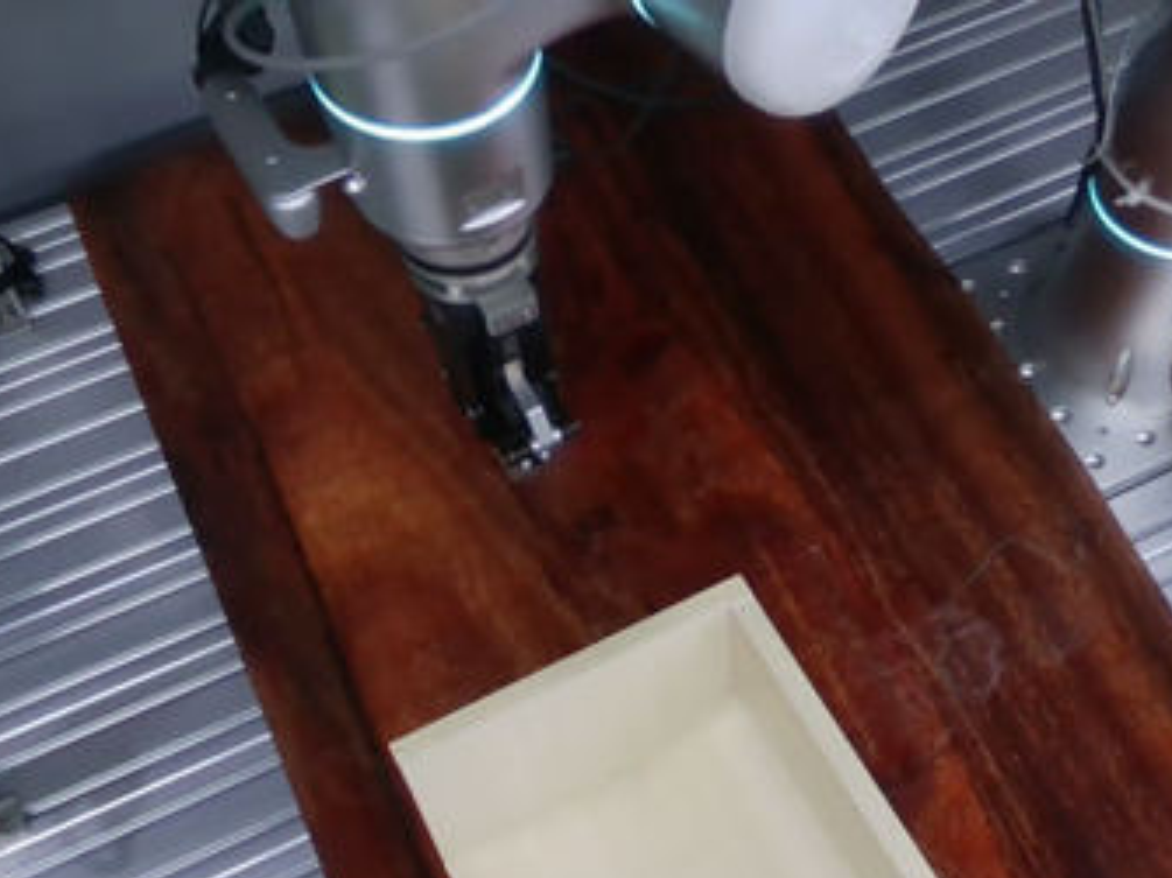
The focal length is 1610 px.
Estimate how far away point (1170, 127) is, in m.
1.00
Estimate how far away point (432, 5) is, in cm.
62.8
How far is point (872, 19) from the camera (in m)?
0.64
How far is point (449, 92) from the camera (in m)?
0.67
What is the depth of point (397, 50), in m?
0.64
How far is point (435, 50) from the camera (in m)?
0.65
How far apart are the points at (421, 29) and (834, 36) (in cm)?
16.3
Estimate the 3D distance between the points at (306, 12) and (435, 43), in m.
0.05
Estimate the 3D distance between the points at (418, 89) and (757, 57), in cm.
14.4
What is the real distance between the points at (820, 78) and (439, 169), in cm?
17.5
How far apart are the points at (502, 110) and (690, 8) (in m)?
0.10
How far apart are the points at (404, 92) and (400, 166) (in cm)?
4.9
